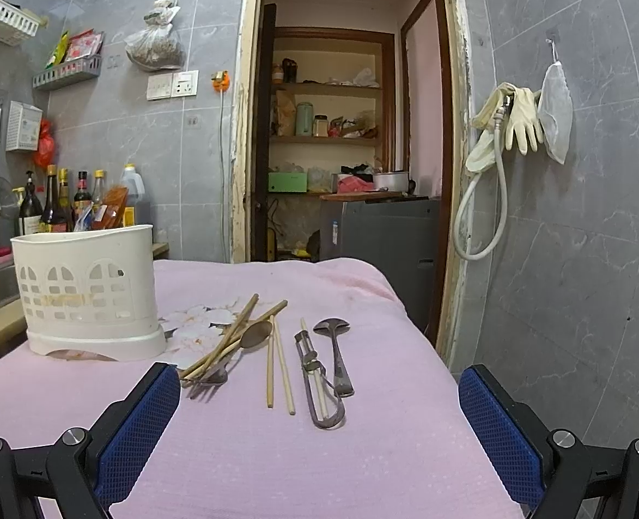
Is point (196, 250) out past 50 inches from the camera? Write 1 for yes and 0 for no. 0
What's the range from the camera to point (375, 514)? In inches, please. Somewhere near 5.6 inches.
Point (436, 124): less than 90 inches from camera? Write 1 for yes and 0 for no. 1
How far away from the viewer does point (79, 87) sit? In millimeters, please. It's about 840 millimeters away.
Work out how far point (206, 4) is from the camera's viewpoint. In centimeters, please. It's roughly 82.6 centimeters from the lens.
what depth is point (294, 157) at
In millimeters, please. The depth is 2256 millimeters.
